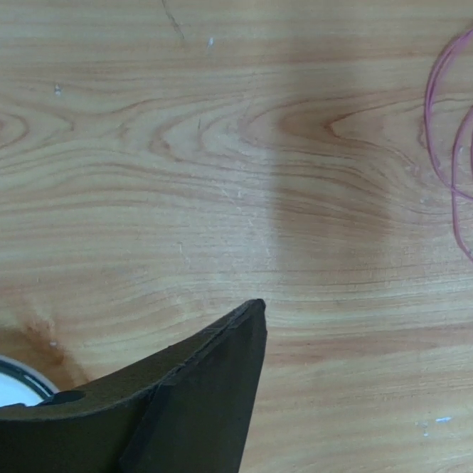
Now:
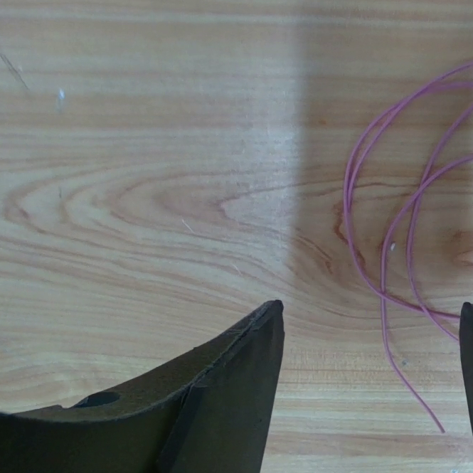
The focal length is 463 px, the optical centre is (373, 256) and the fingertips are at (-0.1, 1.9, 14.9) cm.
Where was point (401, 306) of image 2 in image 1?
[468, 200]
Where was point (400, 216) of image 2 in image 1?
[465, 124]
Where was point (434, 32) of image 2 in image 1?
out of view
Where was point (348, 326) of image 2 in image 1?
[427, 222]
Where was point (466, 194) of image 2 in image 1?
out of view
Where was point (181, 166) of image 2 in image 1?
[299, 95]
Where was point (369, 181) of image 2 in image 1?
[443, 98]
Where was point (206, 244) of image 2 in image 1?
[316, 159]
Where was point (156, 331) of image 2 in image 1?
[268, 244]
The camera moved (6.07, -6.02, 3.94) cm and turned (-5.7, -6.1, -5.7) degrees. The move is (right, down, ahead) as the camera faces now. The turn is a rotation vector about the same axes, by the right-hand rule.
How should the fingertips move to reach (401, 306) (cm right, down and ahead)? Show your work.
Same point in image 1: (468, 200)
Lens distortion: small
With the camera's turn undone = (468, 200) rotated by (5.7, 6.1, 5.7) degrees = (530, 163)
Shift in y = 163 - 306 = -143 px
Pixels from centre = 163 - 256 = -93 px
Depth = (focal length * move down - pixels from centre * move ahead) / shift = (463 * (-6.02) - (-93) * 3.94) / (-143) = (-2787.26 - (-366.42)) / (-143) = -2420.84 / (-143) = 16.9 cm
Right of the camera = (x - centre x) * depth / focal length = (401 - 373) * 16.9 / 463 = 1.0 cm
Down from the camera = (y - centre y) * depth / focal length = (306 - 256) * 16.9 / 463 = 1.8 cm
Offset = (right, down, depth) - fingertips = (1.0, 1.8, 16.9) - (-0.1, 1.9, 14.9) = (1.1, -0.1, 2.0) cm
Would the fingertips close on that exact spot? maybe
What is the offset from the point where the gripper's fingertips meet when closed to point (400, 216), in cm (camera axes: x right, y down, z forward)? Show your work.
Same point in image 1: (465, 124)
Lens distortion: small
With the camera's turn undone = (465, 124) rotated by (5.7, 6.1, 5.7) degrees = (538, 81)
Shift in x = 538 - 400 = 138 px
Pixels from centre = 538 - 373 = 165 px
Depth = (focal length * move right - pixels from centre * move ahead) / shift = (463 * 6.07 - 165 * 3.94) / 138 = (2810.41 - 650.1) / 138 = 2160.31 / 138 = 15.7 cm
Right of the camera = (x - centre x) * depth / focal length = (400 - 373) * 15.7 / 463 = 0.9 cm
Down from the camera = (y - centre y) * depth / focal length = (216 - 256) * 15.7 / 463 = -1.4 cm
Offset = (right, down, depth) - fingertips = (0.9, -1.4, 15.7) - (-0.1, 1.9, 14.9) = (1.0, -3.3, 0.8) cm
Would the fingertips close on that exact spot? no
